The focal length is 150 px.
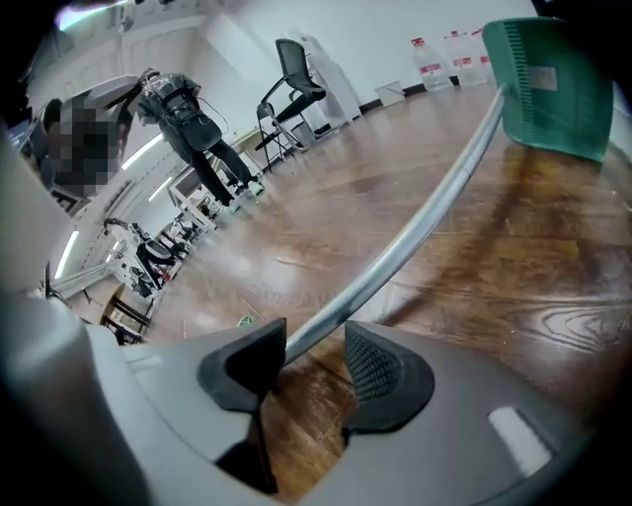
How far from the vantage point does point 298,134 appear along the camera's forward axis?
1.440 meters

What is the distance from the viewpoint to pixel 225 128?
2.034 meters

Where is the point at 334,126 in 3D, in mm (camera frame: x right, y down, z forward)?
(181, -1314, 1330)

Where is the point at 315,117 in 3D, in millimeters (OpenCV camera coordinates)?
(-22, -1530, 1388)

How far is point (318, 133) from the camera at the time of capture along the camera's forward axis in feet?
4.941

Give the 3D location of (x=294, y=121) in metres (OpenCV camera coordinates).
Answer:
(-0.271, -1.536, 1.447)

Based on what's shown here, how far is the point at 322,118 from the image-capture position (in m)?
1.393

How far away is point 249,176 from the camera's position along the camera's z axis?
102.9cm

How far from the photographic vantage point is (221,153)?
0.847 metres

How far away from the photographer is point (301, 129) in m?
1.400

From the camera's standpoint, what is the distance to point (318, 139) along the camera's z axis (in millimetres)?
1351

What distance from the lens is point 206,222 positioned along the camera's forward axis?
1321mm
